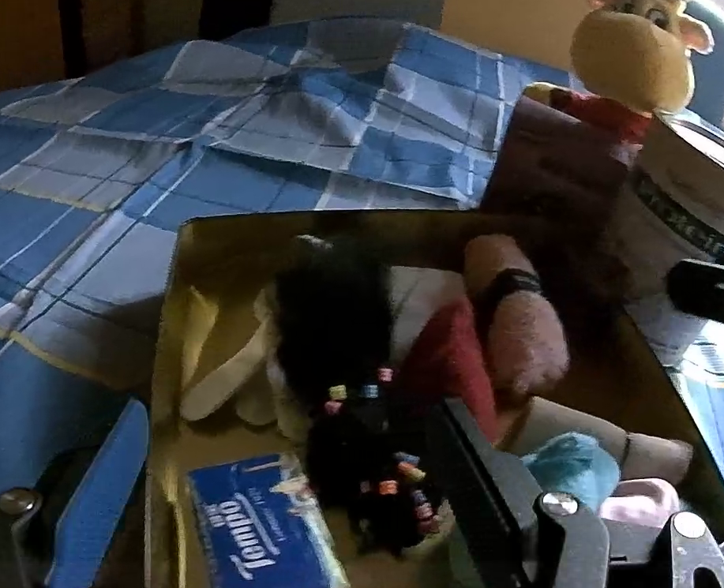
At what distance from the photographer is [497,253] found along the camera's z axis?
1.076 ft

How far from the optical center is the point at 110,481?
0.083 m

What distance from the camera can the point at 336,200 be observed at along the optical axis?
432 mm

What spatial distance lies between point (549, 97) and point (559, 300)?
192 mm

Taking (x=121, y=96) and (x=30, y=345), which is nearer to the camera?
(x=30, y=345)

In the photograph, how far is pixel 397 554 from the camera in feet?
0.690

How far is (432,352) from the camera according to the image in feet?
0.812

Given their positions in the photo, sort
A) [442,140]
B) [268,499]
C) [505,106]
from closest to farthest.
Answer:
[268,499], [442,140], [505,106]

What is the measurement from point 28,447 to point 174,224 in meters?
0.222

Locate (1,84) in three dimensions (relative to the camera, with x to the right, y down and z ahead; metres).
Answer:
(-0.733, -0.438, 0.728)

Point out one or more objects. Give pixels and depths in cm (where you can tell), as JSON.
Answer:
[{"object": "yellow giraffe plush", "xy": [634, 50], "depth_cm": 29.5}, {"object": "gold tray", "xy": [164, 353], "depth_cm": 22.7}, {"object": "dark red box", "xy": [560, 163], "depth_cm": 35.2}, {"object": "red cloth", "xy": [448, 362], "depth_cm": 24.3}, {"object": "blue checked blanket", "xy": [14, 212], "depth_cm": 35.9}, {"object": "black band", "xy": [513, 284]}]

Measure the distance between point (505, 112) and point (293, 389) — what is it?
563 millimetres

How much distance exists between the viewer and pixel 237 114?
1.816ft

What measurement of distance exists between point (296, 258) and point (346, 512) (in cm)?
13.6

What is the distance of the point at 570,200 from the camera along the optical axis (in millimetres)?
361

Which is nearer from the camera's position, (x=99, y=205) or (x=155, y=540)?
(x=155, y=540)

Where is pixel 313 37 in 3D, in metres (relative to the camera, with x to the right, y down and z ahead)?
(-0.072, -0.451, 0.767)

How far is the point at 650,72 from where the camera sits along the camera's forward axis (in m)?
0.294
